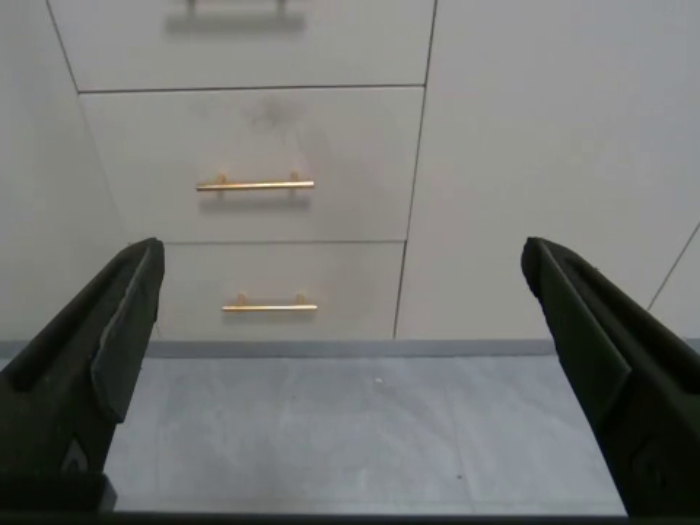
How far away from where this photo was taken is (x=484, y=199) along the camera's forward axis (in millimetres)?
645

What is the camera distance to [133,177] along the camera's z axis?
588 millimetres

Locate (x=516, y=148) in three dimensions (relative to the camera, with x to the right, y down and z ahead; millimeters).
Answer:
(203, -140, 602)

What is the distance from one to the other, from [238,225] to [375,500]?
450 mm

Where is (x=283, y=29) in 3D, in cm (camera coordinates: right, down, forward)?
(-6.9, -24.2, 49.1)

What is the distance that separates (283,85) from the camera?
52.7 cm

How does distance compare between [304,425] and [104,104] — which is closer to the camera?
[104,104]

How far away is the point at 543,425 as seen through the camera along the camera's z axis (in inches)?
32.04

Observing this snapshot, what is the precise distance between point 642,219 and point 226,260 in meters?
0.585

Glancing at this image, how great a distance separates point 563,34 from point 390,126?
0.659 feet

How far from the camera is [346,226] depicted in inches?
25.76

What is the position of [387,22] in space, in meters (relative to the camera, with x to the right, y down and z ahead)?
(0.038, -0.248, 0.495)

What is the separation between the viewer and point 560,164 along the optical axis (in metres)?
0.623

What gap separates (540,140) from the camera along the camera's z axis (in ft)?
1.962

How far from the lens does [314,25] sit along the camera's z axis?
0.491m

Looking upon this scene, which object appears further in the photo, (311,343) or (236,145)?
(311,343)

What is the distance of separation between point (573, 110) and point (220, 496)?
2.311ft

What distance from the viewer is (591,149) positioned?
61.3cm

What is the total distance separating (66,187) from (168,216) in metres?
0.134

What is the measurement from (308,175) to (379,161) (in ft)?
0.297
